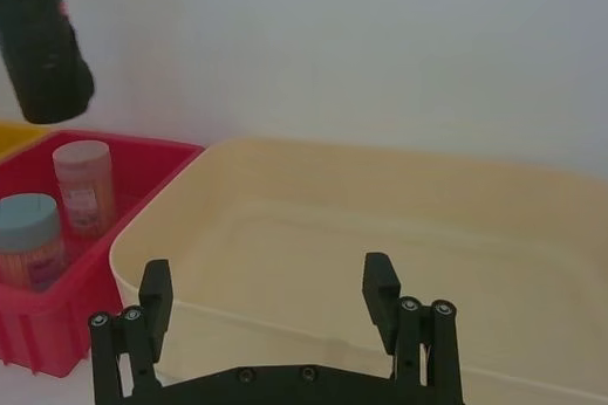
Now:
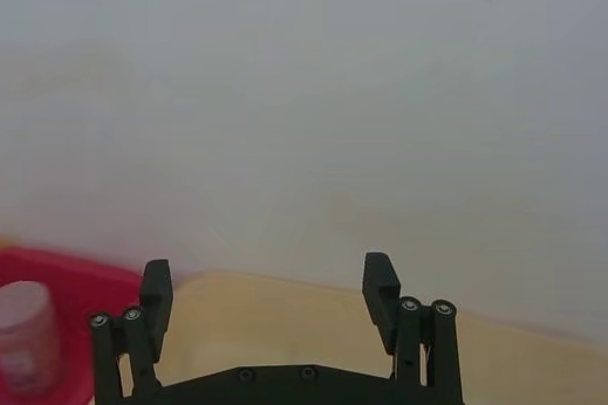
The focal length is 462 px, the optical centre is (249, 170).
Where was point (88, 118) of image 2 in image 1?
[143, 6]
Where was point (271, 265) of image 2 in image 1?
[294, 133]
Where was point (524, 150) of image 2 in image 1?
[503, 6]
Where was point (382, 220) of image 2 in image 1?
[389, 81]
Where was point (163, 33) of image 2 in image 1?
out of view
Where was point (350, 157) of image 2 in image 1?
[364, 24]
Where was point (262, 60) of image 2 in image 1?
out of view
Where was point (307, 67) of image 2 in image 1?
out of view
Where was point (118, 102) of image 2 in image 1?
out of view
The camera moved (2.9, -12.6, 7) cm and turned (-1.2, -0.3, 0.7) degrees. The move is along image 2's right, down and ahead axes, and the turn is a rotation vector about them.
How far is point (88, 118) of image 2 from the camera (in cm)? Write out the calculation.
In image 1: (143, 6)
Lens distortion: small
With the camera's turn undone = (143, 6) rotated by (1.2, 0.3, -0.7) degrees = (143, -3)
Shift in y = -3 − 118 = -121 px
Pixels from centre = -3 − 170 = -173 px
Depth = (focal length × move down − pixels from centre × move ahead) ÷ shift = (462 × (-12.6) − (-173) × 7) ÷ (-121) = (-5821.2 − (-1211)) ÷ (-121) = -4610.2 ÷ (-121) = 38.1 cm
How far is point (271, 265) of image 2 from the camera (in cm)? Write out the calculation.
In image 1: (294, 133)
Lens distortion: small
With the camera's turn undone = (294, 133) rotated by (1.2, 0.3, -0.7) degrees = (296, 123)
Shift in y = 123 − 265 = -142 px
Pixels from centre = 123 − 170 = -47 px
Depth = (focal length × move down − pixels from centre × move ahead) ÷ shift = (462 × (-12.6) − (-47) × 7) ÷ (-142) = (-5821.2 − (-329)) ÷ (-142) = -5492.2 ÷ (-142) = 38.7 cm
